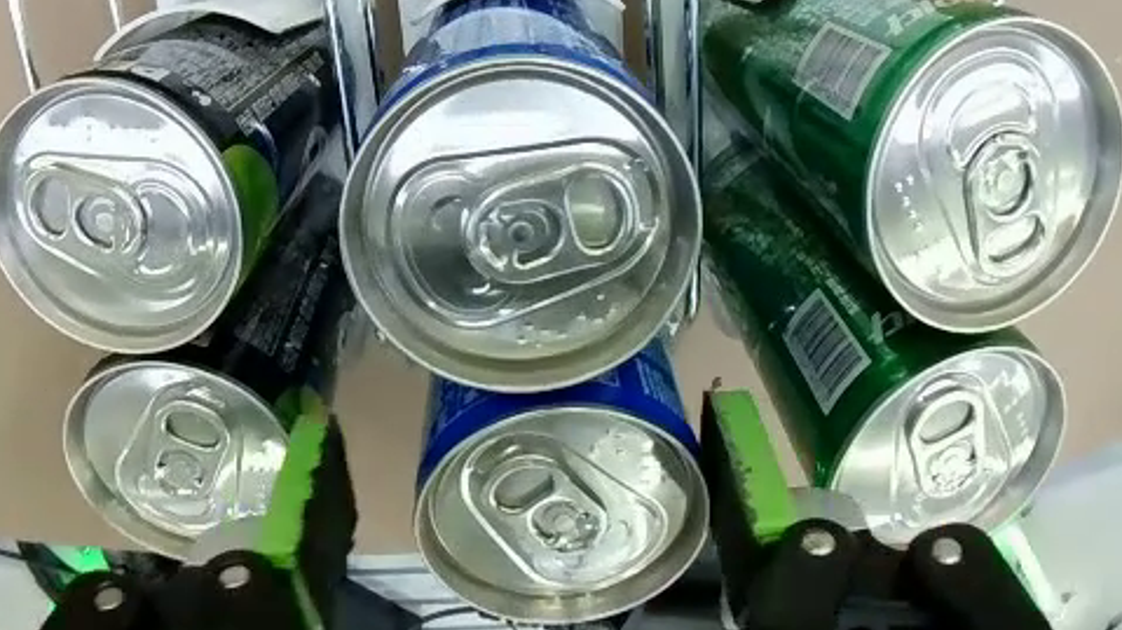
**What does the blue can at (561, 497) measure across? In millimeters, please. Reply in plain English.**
Probably around 48 millimetres.

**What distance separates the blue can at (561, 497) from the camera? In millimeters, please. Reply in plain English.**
Roughly 136 millimetres from the viewpoint.

